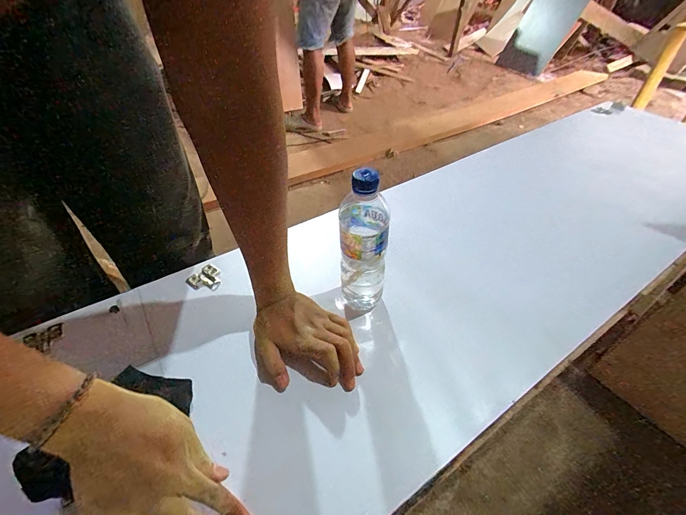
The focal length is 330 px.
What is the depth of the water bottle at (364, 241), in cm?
45.7
